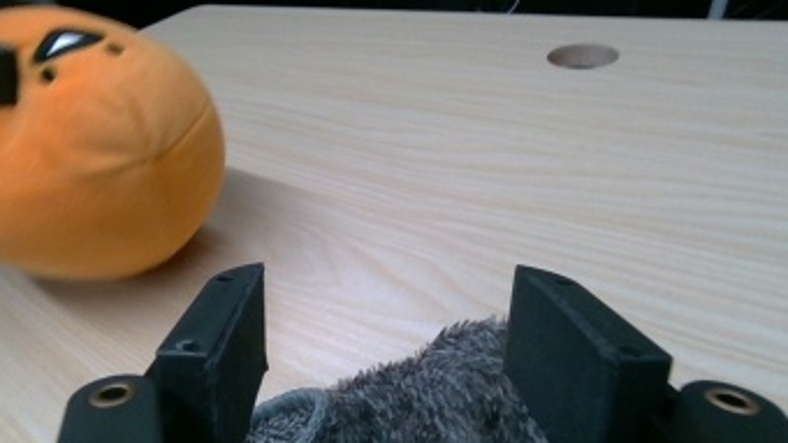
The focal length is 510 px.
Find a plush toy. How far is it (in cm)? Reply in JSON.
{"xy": [70, 177], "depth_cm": 19.9}
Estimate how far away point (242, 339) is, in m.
0.081
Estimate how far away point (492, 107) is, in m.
0.336
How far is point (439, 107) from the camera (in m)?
0.350
